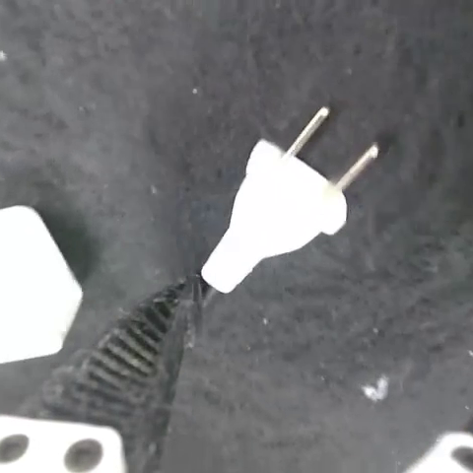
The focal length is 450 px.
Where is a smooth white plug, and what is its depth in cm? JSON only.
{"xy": [285, 211], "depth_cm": 10.7}
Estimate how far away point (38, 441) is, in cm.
7.2
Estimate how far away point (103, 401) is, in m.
0.084
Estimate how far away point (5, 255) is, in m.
0.099
